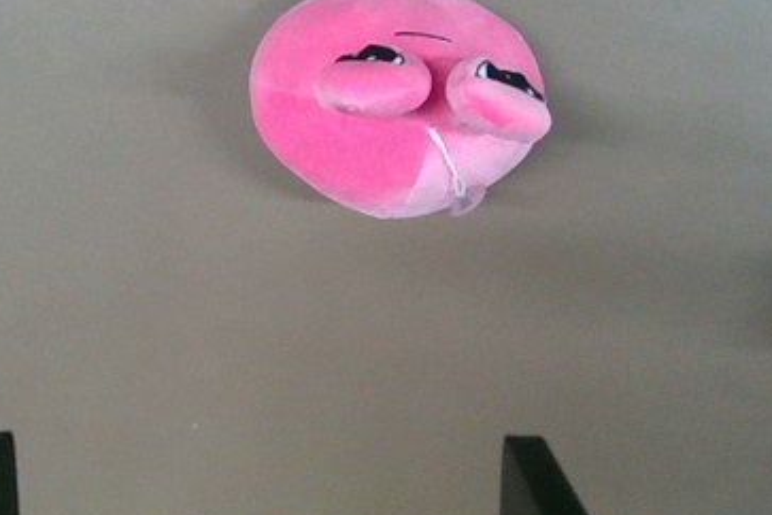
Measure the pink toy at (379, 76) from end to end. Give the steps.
Real size ≈ 16.2 cm
Opposite edges: (304, 1), (487, 184)
Apparent size = √((487 - 304)² + (184 - 1)²) = 259 px
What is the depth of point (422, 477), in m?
0.662
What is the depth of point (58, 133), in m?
0.606
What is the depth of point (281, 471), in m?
0.666
